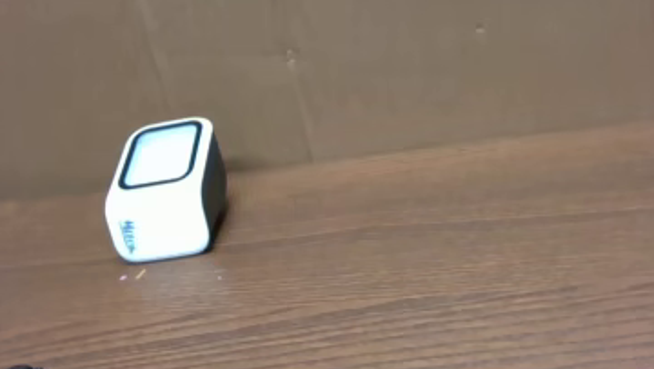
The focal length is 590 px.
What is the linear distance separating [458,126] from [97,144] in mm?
421

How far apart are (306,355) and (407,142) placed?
312 millimetres

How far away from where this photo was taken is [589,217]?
0.444 metres

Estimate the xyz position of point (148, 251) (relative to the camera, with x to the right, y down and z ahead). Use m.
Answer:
(-0.158, 0.059, 0.524)

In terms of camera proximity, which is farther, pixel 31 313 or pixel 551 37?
pixel 551 37

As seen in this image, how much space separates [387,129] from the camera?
2.061ft

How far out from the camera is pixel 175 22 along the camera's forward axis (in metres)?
0.617

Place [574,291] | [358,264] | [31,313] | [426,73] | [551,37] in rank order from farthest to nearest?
[426,73] > [551,37] > [31,313] > [358,264] > [574,291]

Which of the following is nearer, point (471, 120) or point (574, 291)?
point (574, 291)

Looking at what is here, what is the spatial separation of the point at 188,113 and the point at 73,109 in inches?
5.60

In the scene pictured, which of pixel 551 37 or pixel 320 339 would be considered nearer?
pixel 320 339

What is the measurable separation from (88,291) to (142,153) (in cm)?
13.3

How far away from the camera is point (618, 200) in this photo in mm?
455

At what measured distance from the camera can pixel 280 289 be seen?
0.449 metres

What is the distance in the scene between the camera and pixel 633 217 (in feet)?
1.415

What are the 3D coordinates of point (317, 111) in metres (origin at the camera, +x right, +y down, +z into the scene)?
(-0.010, -0.078, 0.634)

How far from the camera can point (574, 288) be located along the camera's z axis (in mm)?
376

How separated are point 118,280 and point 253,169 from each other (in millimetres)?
214

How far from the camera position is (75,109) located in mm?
690

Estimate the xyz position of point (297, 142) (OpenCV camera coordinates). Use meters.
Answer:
(-0.033, -0.046, 0.655)

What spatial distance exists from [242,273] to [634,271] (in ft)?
0.949

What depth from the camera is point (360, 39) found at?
0.589m

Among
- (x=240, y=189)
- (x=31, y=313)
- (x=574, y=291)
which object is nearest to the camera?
(x=574, y=291)
